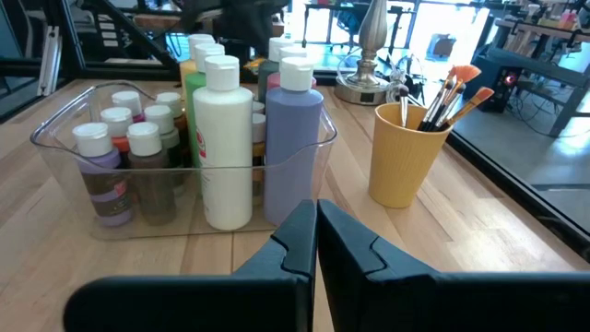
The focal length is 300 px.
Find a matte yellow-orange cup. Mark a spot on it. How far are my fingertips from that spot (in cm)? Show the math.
Where the fingertips would meet: pixel (323, 213), depth ~ 10.9 cm
Matte yellow-orange cup: pixel (407, 148), depth ~ 30.2 cm
Forward = object depth - fingertip depth = 30.2 - 10.9 = 19.3 cm
Right of the fingertips ~ 10.4 cm
Down from the fingertips ~ -3.3 cm
Distance = sqrt(forward**2 + right**2 + down**2) = sqrt(19.3**2 + 10.4**2 + (-3.3)**2) = 22.2 cm
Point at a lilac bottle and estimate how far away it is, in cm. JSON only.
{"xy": [293, 100], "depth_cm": 24.3}
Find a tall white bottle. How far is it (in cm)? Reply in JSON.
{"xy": [222, 100], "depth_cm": 22.9}
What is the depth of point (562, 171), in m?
2.199
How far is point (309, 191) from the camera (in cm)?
28.7
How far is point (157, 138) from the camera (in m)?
0.265
